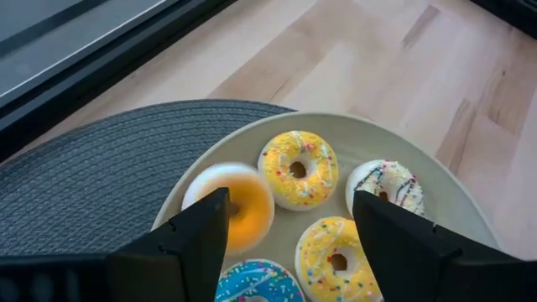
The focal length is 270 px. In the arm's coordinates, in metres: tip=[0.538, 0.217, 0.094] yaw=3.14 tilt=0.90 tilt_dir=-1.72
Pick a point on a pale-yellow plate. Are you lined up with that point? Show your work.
Pale-yellow plate: pixel (437, 179)
Going straight down, the gripper lands at: (270, 237)
Error right in the image ≈ 0.111 m
Error up in the image ≈ 0.038 m
Image right, in the arm's axes = (cos(yaw), sin(yaw)) = (cos(3.14), sin(3.14)) = (-1.000, 0.002)
Image up, in the arm's axes = (-sin(yaw), cos(yaw)) = (-0.002, -1.000)
Move = error right × image right + error up × image up = 0.111 × (-1.000, 0.002) + 0.038 × (-0.002, -1.000) = (-0.111, -0.038) m
Target = tip + move = (0.538, 0.217) + (-0.111, -0.038) = (0.427, 0.179) m
Distance to move = √((-0.111)² + (-0.038)²) = 0.117 m
Lined up (within 0.02 m)? 0.117 ≥ 0.02, so no
